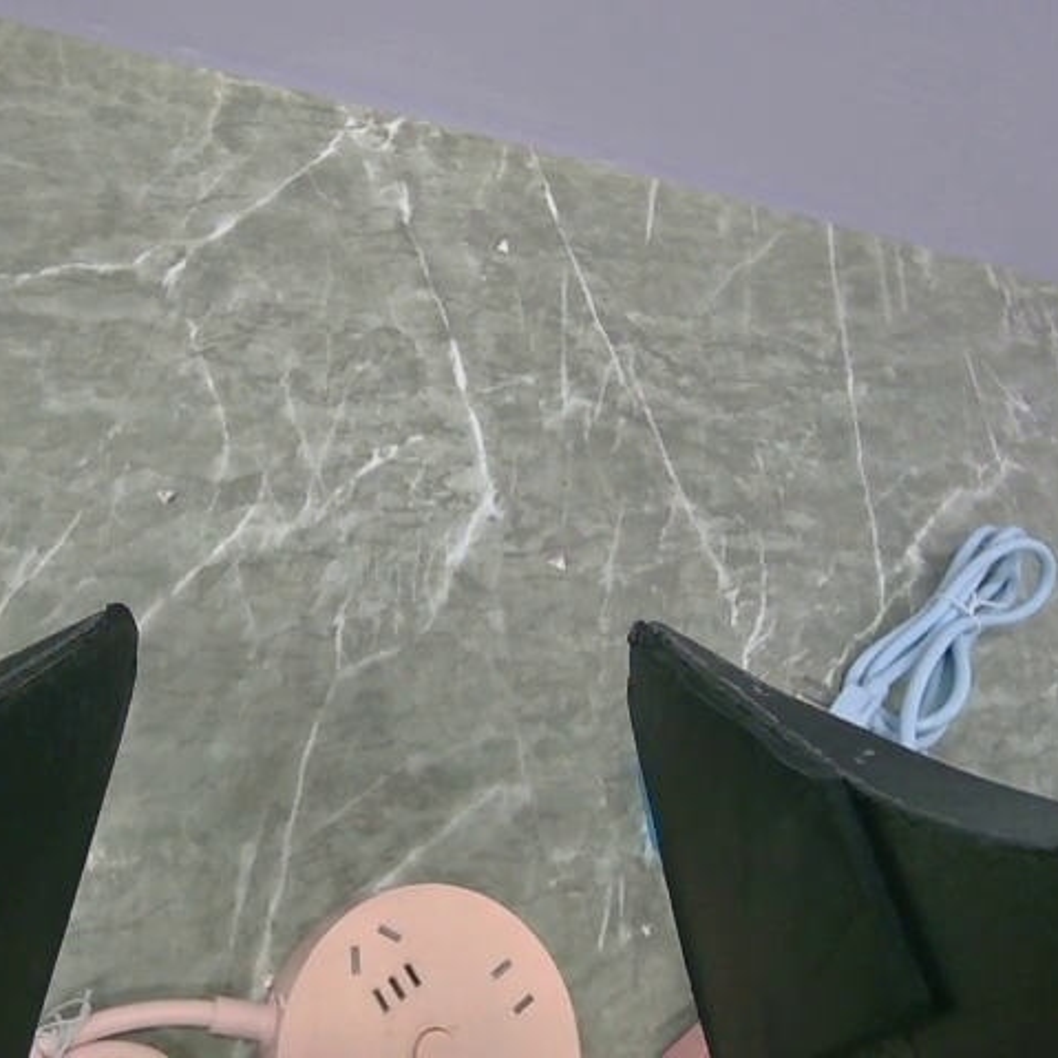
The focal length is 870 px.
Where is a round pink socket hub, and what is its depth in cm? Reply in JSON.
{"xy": [427, 970], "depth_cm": 27.6}
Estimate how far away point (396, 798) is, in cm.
32.8
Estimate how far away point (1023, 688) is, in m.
0.471
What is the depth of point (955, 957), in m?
0.060
